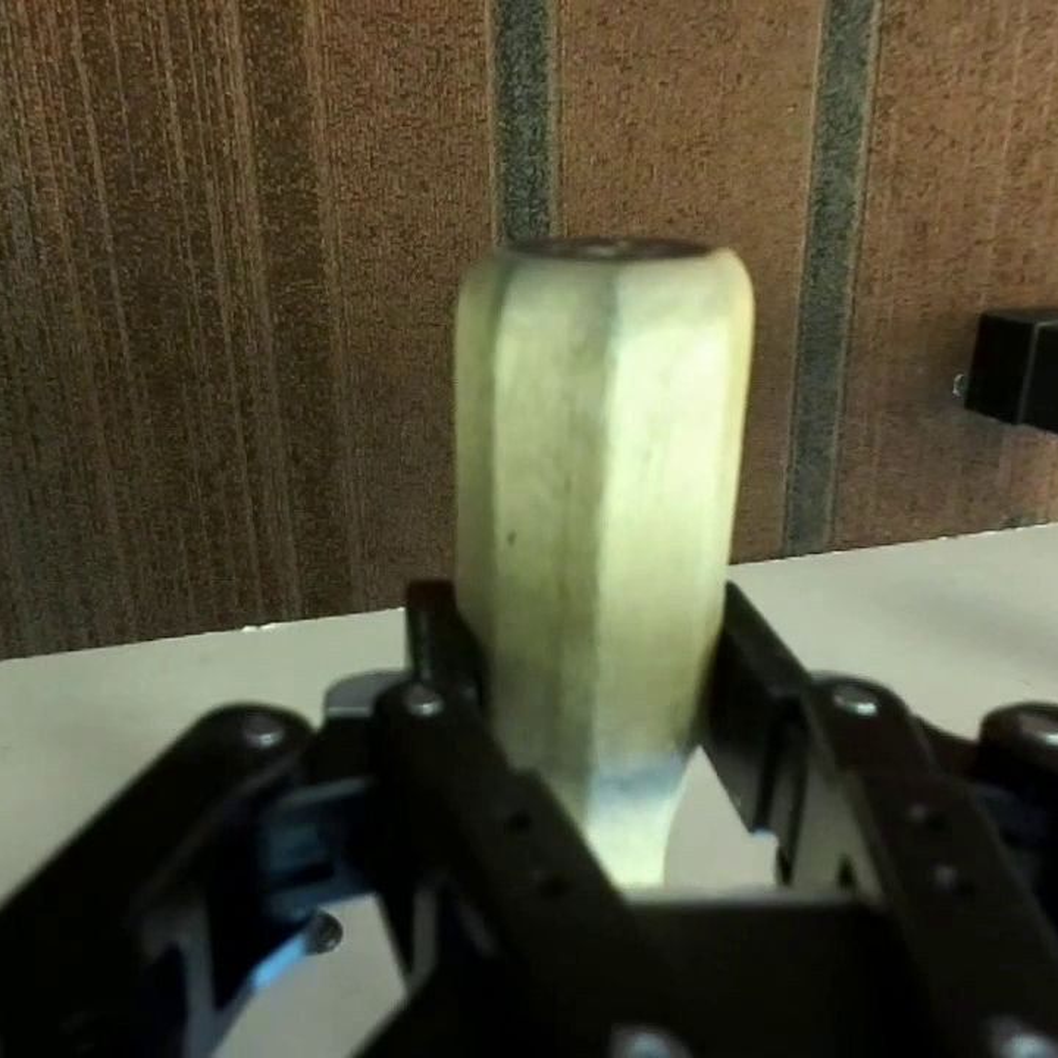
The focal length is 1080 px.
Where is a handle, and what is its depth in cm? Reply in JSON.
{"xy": [603, 484], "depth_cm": 13.0}
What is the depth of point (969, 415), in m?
1.179
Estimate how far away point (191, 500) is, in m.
0.991
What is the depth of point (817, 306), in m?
1.081
